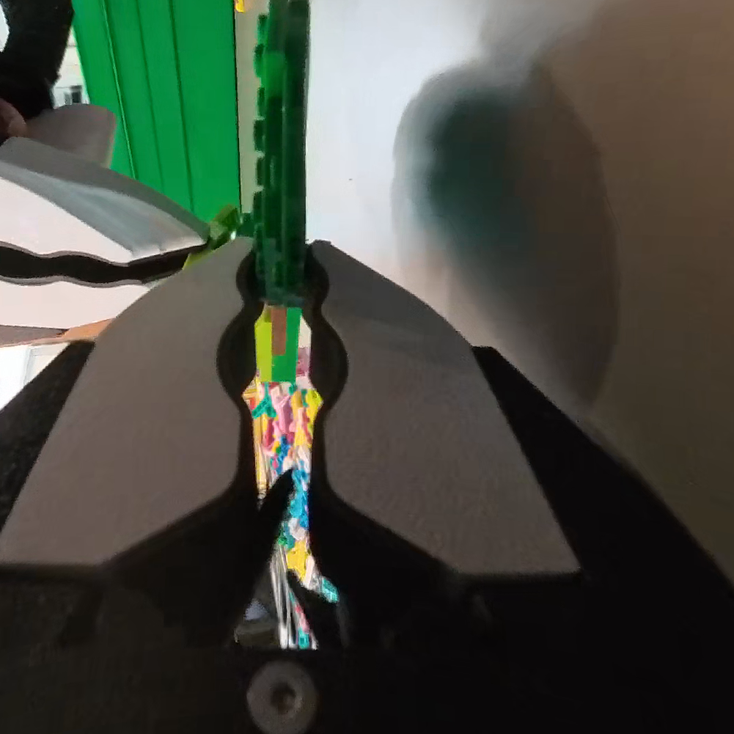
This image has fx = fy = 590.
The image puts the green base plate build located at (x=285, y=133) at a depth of 88 mm.
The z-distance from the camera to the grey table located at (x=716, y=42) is 61 mm.
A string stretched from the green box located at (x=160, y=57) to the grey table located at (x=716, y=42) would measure 476 mm.
